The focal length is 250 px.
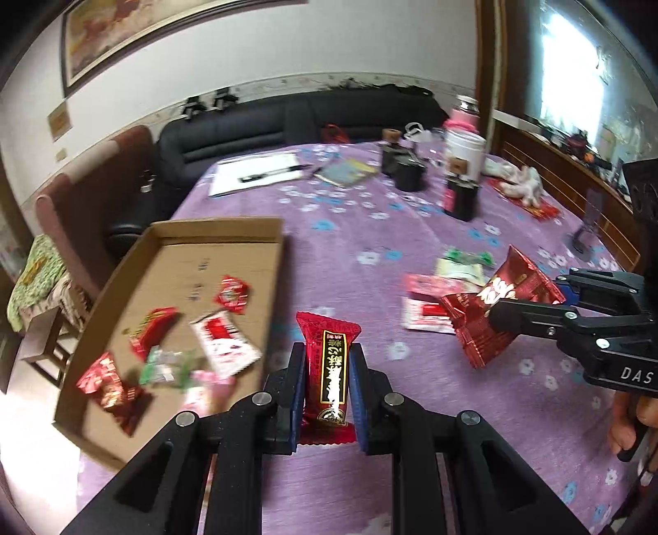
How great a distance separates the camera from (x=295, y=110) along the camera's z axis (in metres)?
1.155

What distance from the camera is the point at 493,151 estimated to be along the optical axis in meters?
1.141

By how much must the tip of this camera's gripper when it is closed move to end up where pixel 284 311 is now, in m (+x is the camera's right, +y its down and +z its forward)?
(-0.041, -0.007, 0.120)

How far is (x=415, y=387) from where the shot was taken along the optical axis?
0.189 meters

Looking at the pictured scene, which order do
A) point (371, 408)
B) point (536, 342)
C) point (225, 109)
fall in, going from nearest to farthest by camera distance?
point (371, 408) → point (536, 342) → point (225, 109)

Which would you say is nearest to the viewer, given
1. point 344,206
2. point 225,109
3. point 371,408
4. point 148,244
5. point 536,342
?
point 371,408

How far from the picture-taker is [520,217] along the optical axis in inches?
13.70

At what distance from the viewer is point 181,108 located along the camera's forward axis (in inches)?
44.67

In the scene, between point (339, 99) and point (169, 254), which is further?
point (339, 99)

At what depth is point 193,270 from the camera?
28.3 centimetres

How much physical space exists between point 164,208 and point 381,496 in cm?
141.0

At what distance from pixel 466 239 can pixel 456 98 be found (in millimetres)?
1774

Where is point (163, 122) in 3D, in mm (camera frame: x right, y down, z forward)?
(-1094, -1089, 1178)

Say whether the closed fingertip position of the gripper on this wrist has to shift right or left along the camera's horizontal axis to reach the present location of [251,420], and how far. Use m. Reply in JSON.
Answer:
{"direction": "left", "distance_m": 0.022}

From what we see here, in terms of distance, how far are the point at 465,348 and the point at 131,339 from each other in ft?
0.941

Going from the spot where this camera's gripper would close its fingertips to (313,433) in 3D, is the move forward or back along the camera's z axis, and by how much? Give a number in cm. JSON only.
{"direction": "back", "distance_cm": 3.4}

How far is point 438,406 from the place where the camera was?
17.4 centimetres

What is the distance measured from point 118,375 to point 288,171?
46.8 centimetres

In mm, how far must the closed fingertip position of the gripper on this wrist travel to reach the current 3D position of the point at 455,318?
84

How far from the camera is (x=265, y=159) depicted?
1.787ft

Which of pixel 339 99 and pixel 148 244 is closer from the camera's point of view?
pixel 148 244

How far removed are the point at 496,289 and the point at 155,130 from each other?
1979 millimetres

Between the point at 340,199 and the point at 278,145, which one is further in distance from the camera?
the point at 278,145

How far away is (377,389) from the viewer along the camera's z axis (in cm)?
8.6

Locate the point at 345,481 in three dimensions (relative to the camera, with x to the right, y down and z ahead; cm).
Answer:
(1.5, 14.1, 13.9)

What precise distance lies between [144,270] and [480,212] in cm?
53.0

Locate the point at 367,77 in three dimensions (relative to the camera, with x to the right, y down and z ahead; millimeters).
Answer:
(273, -1326, 1202)
